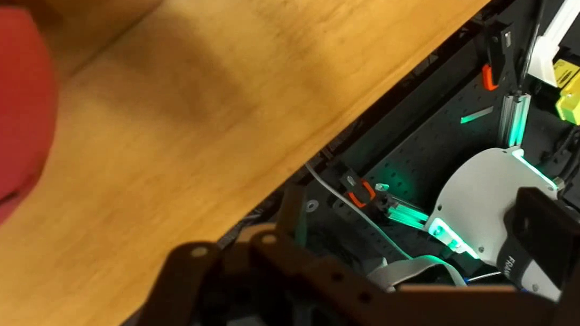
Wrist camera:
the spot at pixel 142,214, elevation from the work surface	0.0 inches
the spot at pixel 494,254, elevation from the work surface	1.1 inches
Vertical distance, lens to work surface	8.0 inches
